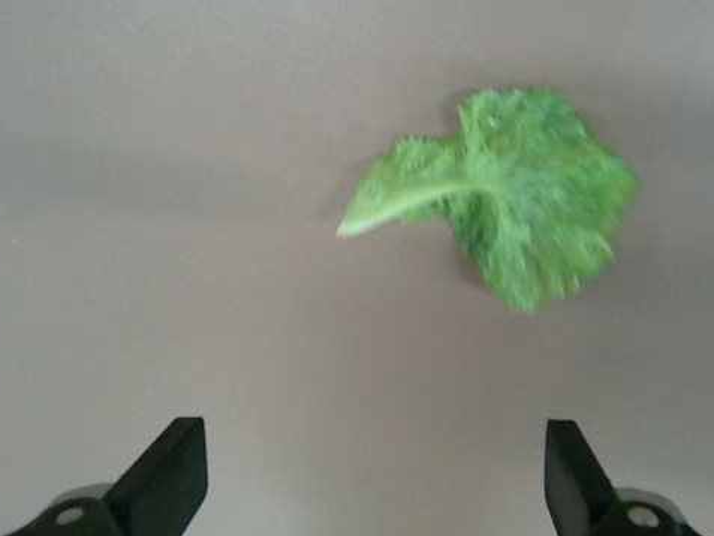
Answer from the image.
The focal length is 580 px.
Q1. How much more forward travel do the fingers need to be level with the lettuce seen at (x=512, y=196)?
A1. 18.6 centimeters

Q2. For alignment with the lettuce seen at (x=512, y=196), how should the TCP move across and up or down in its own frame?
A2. right 7.0 centimeters; up 6.8 centimeters

